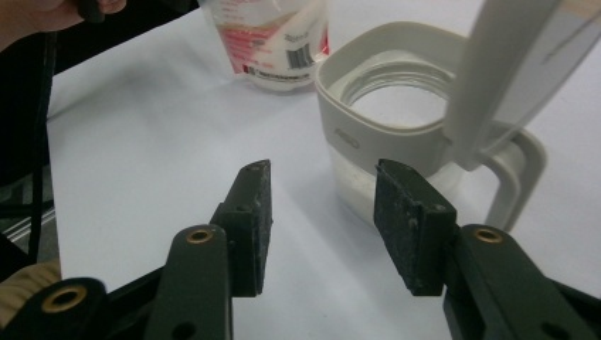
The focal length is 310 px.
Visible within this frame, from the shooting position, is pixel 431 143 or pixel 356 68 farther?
pixel 356 68

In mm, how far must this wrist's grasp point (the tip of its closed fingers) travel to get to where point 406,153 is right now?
43

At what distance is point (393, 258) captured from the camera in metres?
0.091

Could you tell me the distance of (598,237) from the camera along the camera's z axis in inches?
6.97

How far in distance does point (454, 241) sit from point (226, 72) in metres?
0.339

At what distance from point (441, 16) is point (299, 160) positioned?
0.798 feet

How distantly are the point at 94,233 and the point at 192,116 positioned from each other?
0.141 meters

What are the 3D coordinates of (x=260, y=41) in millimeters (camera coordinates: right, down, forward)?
(-36, -116, 278)

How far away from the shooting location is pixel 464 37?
0.150m

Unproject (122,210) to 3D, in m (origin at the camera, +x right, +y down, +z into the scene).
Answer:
(-0.155, 0.036, 0.267)

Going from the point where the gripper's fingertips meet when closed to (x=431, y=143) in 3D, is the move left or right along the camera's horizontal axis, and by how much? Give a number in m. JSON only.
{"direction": "right", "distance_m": 0.045}

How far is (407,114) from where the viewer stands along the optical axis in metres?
0.265

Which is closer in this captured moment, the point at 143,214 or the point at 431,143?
the point at 431,143

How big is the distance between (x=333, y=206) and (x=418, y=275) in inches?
5.84

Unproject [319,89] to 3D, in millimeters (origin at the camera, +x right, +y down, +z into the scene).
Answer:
(10, -39, 150)

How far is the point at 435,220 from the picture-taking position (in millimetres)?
73

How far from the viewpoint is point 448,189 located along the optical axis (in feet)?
0.686

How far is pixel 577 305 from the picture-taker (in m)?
0.060

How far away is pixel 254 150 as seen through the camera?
27.7cm

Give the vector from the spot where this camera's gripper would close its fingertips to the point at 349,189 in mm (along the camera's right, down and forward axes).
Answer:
(23, 6, 88)

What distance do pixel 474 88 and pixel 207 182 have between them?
228mm

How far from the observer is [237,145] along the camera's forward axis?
28.5 centimetres

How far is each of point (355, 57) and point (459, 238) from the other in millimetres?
129

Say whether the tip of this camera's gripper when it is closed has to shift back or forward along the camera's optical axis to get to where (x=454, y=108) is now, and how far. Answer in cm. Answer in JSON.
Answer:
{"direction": "back", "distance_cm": 2.5}

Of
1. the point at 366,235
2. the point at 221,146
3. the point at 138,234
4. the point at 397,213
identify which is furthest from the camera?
the point at 221,146

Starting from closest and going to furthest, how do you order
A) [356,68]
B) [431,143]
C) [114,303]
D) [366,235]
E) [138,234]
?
[114,303] → [431,143] → [356,68] → [366,235] → [138,234]
